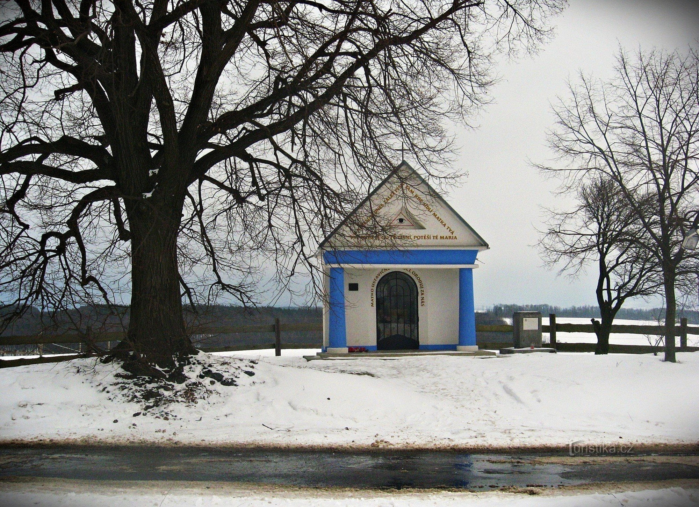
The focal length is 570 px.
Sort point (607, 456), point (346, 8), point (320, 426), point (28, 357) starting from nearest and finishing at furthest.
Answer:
point (607, 456)
point (320, 426)
point (346, 8)
point (28, 357)

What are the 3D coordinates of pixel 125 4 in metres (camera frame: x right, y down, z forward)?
(-3.79, -4.22, 9.61)

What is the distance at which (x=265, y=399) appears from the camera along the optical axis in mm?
10266

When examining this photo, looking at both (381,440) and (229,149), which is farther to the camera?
(229,149)

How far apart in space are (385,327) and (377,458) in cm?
1140

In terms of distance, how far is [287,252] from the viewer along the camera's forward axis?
38.1 feet

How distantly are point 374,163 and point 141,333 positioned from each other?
5.42 m

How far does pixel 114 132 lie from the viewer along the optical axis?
10.9 m

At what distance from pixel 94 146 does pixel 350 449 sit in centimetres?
774

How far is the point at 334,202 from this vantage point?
10.8 meters

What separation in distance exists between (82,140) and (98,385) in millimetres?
4808

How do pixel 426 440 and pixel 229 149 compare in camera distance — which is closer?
pixel 426 440

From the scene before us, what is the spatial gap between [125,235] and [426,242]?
1000 centimetres

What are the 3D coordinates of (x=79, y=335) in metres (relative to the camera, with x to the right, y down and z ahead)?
(-4.53, 1.37, 9.52)

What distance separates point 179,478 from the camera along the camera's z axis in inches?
246

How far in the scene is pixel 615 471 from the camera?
6.88 metres

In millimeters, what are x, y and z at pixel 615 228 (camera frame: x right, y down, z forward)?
(7674, -731, 16328)

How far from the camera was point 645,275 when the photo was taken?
50.7 ft

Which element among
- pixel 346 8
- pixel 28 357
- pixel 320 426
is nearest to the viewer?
pixel 320 426

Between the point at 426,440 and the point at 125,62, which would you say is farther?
the point at 125,62

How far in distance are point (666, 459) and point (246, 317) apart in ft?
27.6

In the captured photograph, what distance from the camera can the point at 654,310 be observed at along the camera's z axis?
789 inches

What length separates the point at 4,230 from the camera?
10930 millimetres
